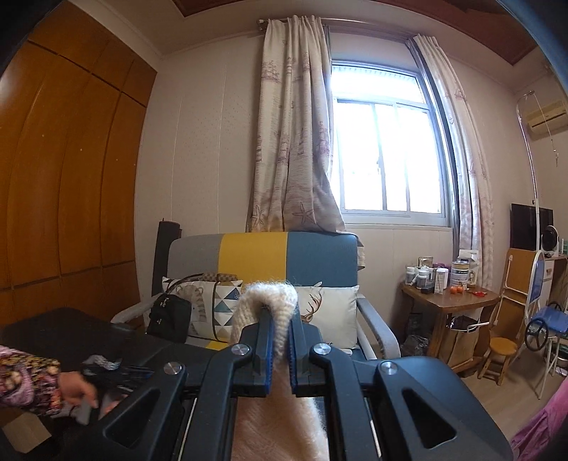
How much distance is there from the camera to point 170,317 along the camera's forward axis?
0.945 m

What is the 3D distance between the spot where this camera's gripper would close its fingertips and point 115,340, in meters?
0.823

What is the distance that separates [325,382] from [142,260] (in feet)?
6.297

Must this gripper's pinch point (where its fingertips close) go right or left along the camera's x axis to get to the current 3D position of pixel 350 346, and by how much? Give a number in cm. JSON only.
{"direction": "right", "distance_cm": 33.2}

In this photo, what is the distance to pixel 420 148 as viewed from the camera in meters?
1.311

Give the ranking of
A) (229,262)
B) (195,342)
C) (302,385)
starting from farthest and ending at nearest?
(229,262)
(195,342)
(302,385)

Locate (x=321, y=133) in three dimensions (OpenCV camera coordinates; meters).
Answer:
(0.223, -0.615, 1.043)

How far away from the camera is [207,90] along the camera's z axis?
137.5 centimetres

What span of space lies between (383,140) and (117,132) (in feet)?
6.724

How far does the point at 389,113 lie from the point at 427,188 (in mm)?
659

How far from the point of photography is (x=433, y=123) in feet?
4.088

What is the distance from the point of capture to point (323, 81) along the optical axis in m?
1.068

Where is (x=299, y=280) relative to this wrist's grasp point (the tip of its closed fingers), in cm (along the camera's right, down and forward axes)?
(10.2, 13.4, 98.6)

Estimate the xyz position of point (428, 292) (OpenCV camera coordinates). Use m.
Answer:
(0.846, 0.256, 1.011)

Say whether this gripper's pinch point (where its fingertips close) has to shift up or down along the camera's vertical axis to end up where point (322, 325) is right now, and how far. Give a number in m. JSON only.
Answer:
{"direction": "down", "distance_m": 0.319}

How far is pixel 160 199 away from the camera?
4.928 ft

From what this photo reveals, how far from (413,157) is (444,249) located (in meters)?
0.730

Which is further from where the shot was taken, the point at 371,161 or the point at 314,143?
the point at 371,161

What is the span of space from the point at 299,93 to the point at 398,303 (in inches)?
61.64

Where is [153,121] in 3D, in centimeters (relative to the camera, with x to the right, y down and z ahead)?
(-112.0, -111.8, 144.7)

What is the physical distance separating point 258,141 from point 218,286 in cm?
88.7

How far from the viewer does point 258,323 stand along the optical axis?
0.333 feet

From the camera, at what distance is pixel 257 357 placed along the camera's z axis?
2.98 inches

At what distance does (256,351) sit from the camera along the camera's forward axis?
79 mm

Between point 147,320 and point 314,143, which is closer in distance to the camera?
point 314,143

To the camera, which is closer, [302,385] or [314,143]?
[302,385]

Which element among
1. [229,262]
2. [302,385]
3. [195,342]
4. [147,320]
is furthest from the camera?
[147,320]
